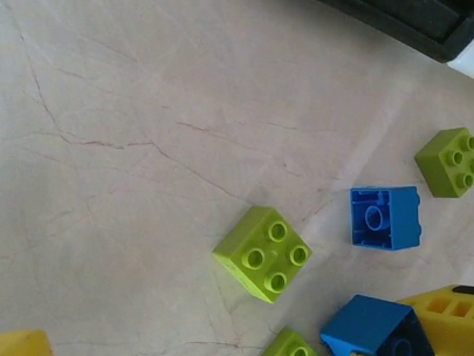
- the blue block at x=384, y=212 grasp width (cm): 4
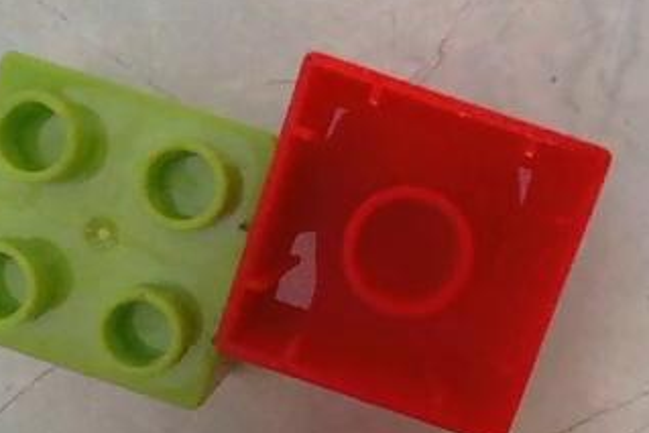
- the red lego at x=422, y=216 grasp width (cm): 3
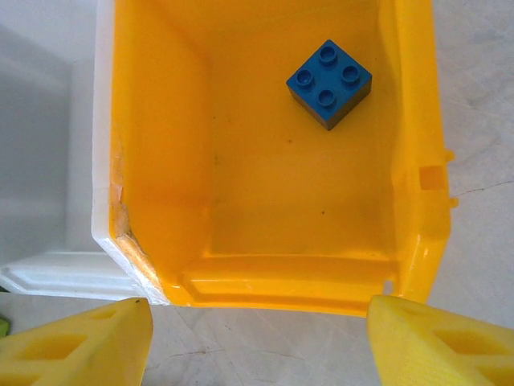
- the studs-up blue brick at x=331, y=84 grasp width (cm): 3
